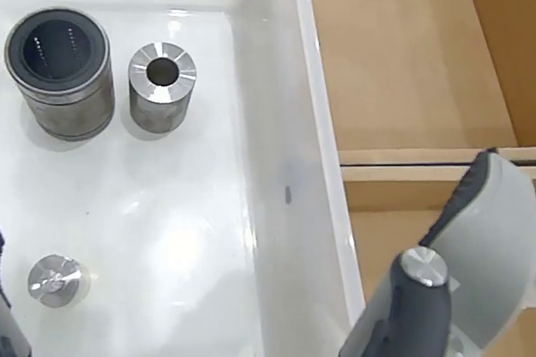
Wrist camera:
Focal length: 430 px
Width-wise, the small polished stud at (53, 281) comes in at 3.3 centimetres.
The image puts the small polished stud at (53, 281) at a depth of 22.8 centimetres.
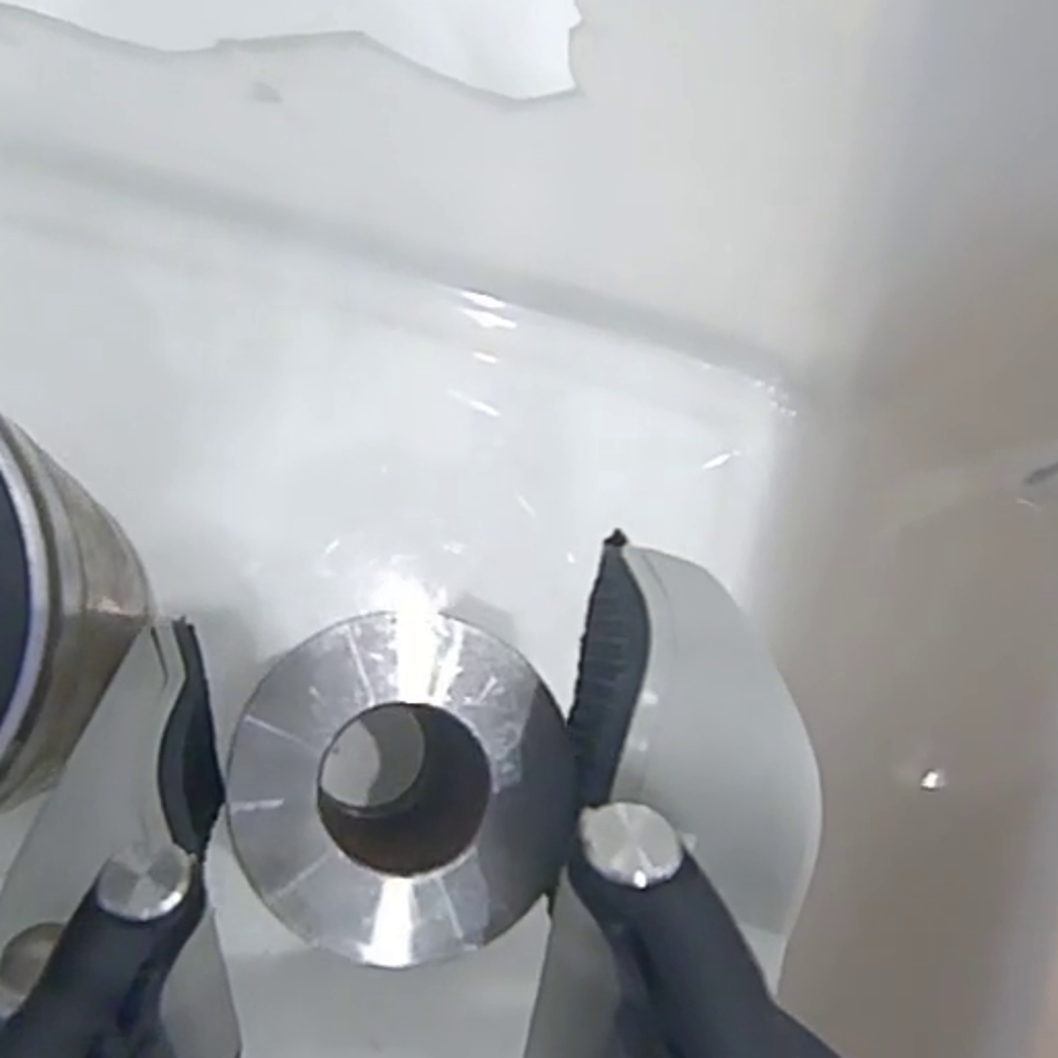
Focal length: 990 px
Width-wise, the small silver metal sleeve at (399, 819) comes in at 3.6 centimetres.
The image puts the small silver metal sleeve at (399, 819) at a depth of 10.9 centimetres.
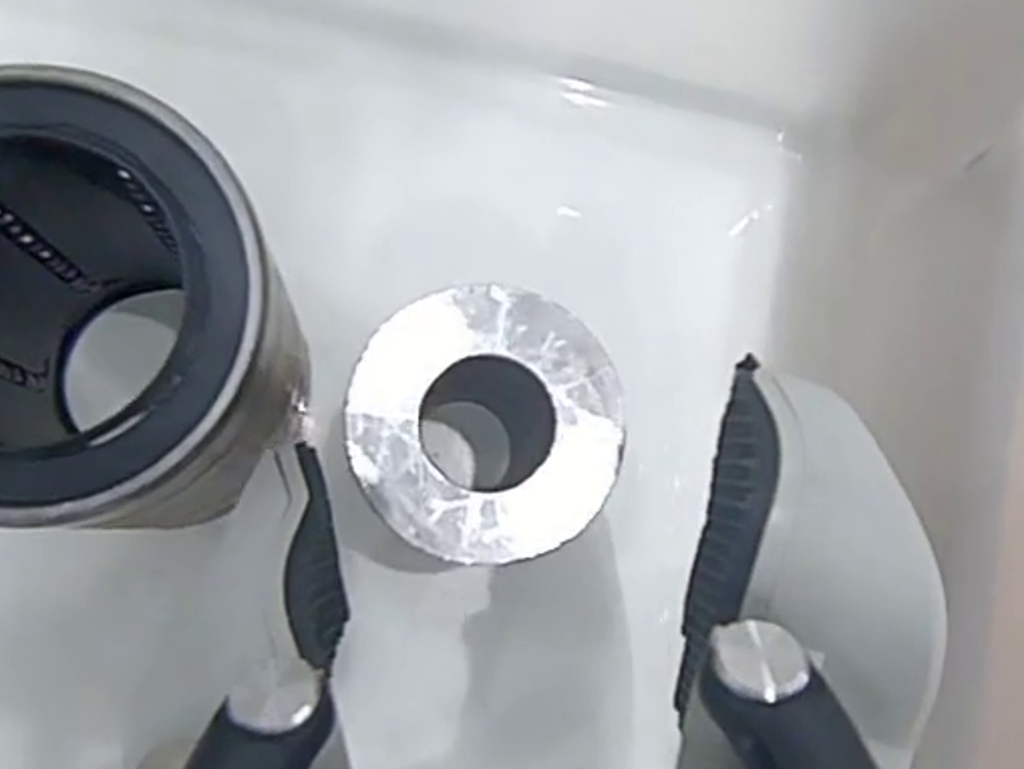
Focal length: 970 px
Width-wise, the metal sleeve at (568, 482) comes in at 3.8 centimetres.
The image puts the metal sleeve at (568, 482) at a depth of 13.2 centimetres.
